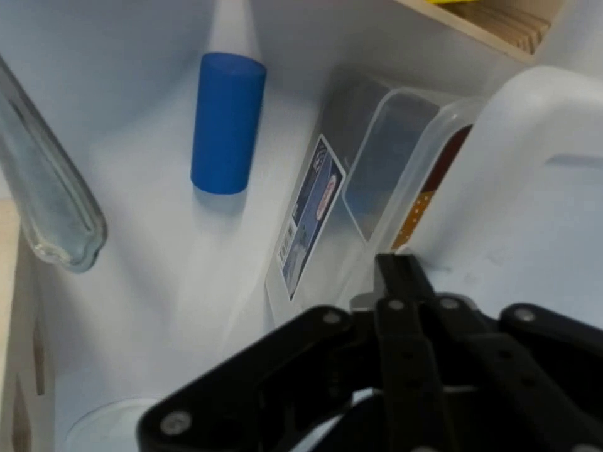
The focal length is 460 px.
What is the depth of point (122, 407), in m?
0.348
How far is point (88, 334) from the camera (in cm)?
29.5
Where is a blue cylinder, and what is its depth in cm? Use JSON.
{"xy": [233, 74], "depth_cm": 20.3}
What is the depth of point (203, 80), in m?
0.208
